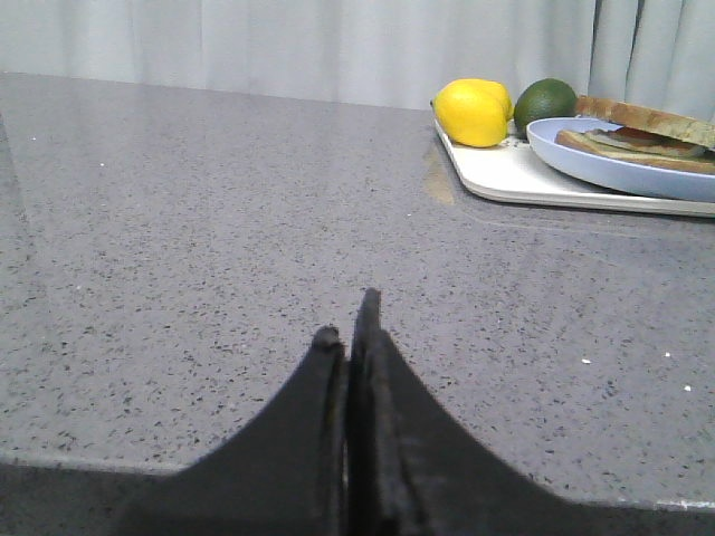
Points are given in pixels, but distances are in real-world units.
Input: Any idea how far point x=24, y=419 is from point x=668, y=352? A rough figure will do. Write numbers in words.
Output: twenty-eight centimetres
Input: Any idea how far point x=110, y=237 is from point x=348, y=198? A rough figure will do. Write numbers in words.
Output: seventeen centimetres
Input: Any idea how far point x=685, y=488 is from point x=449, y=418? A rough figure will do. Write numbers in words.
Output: seventeen centimetres
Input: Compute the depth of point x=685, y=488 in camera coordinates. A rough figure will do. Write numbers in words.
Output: nineteen centimetres
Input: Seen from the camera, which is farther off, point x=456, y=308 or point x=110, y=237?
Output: point x=110, y=237
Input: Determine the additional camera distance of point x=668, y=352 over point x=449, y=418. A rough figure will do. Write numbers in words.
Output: nineteen centimetres
